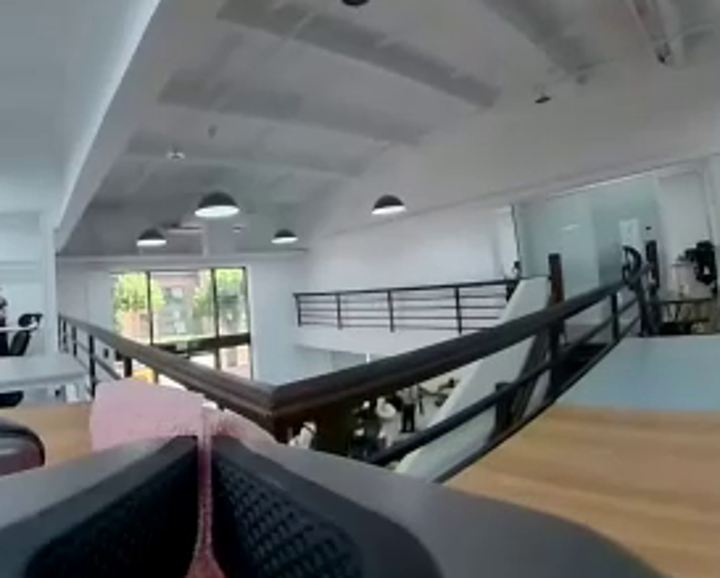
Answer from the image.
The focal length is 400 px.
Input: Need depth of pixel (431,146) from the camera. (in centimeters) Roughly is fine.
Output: 716
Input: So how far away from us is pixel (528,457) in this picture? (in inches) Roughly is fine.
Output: 41
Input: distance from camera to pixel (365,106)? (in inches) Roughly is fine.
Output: 229
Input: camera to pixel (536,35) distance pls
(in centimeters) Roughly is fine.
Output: 422
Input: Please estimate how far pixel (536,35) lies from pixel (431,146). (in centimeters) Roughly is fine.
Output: 307
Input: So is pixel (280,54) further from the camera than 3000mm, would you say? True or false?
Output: True
